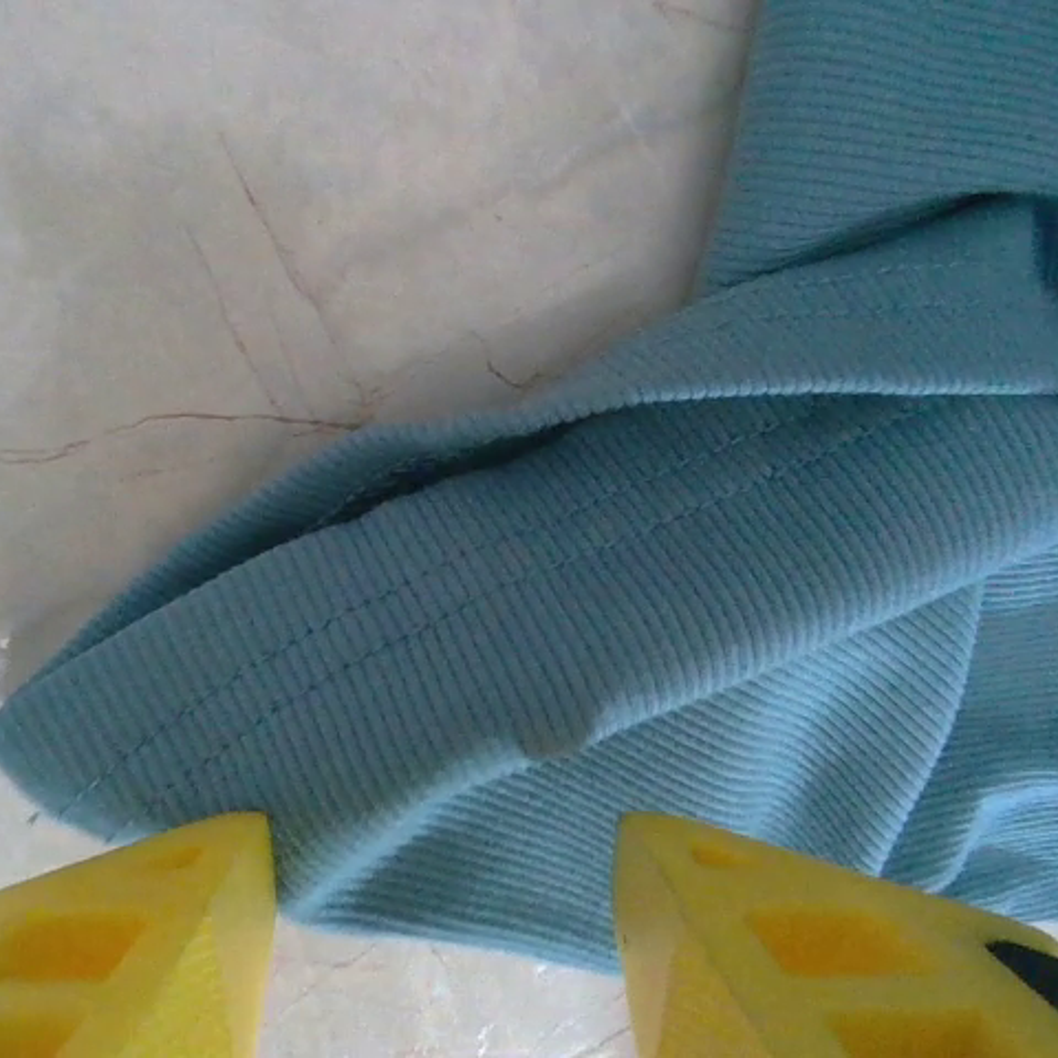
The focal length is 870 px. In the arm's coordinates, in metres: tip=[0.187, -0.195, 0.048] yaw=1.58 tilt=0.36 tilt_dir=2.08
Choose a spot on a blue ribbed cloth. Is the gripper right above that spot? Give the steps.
Blue ribbed cloth: at (799, 578)
Going straight down, the gripper lands at: (427, 827)
Gap right in the picture ≈ 0.044 m
Gap up in the picture ≈ 0.026 m
Picture right, in the arm's axes = (cos(yaw), sin(yaw)) = (cos(1.58), sin(1.58)) = (-0.009, 1.000)
Picture up, in the arm's axes = (-sin(yaw), cos(yaw)) = (-1.000, -0.009)
Move = gap right * picture right + gap up * picture up = 0.044 * (-0.009, 1.000) + 0.026 * (-1.000, -0.009) = (-0.026, 0.044) m
Goal = tip + move = (0.187, -0.195) + (-0.026, 0.044) = (0.161, -0.151) m
Distance to move = sqrt((-0.026)^2 + 0.044^2) = 0.051 m
Lined up (within 0.02 m)? 0.051 >= 0.02, so no
